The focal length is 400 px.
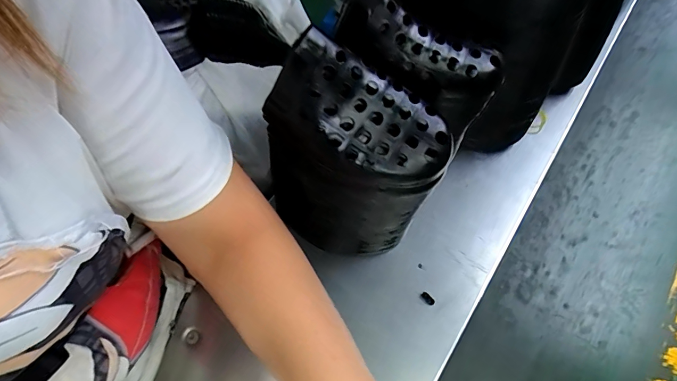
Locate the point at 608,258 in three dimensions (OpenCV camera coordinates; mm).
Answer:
(287, 73, 424)

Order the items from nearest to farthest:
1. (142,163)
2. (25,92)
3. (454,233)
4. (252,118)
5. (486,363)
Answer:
(25,92), (142,163), (486,363), (454,233), (252,118)

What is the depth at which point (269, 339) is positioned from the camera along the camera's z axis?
257 mm

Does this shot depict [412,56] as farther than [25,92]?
Yes

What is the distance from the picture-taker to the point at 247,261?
26.5 cm

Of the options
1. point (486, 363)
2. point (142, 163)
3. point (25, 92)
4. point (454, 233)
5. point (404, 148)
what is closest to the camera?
point (25, 92)

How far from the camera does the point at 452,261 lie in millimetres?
405

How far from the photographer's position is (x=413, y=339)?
37.1 centimetres

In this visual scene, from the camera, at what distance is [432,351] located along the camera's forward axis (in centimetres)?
36.4

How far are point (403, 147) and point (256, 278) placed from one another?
0.130 metres

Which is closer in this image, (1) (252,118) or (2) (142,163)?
(2) (142,163)

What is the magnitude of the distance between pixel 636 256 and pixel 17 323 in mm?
523

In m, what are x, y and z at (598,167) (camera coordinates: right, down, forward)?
(0.309, -0.028, 0.474)

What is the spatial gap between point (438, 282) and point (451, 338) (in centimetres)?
5.3

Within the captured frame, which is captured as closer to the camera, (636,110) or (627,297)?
(627,297)

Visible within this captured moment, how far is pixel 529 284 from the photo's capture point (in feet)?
1.348

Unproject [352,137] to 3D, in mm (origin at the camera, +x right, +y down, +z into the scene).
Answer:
(9, -36, 271)

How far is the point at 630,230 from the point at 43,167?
0.524 metres

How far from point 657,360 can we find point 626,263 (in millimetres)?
95

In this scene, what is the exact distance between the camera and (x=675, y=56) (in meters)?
0.575

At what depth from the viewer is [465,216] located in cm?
42.7

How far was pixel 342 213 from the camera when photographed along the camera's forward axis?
13.27 inches

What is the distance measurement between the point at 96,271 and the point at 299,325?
11.9cm
